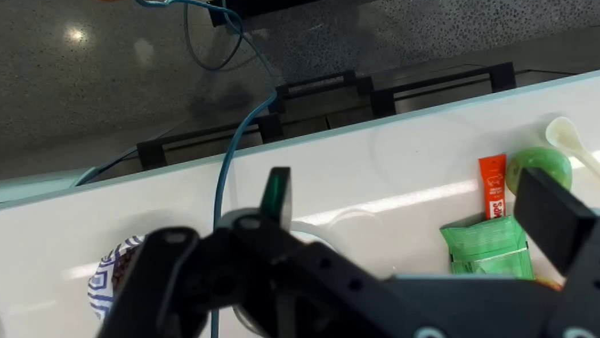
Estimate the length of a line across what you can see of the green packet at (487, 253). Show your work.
Physical size ≈ 9.4 cm
Edge pixels: (451, 260), (527, 246)
Size in the image = √((527 − 451)² + (260 − 246)²) = 77 px
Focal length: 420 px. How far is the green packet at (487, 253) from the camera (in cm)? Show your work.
Depth = focal length × physical size / size in the image = 420 × 9.4 / 77 = 51.3 cm
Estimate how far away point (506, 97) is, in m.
0.517
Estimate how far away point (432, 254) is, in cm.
55.8
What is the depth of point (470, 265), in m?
0.532
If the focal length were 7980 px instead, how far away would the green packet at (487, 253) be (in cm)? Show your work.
Depth = focal length × physical size / size in the image = 7980 × 9.4 / 77 = 974.2 cm
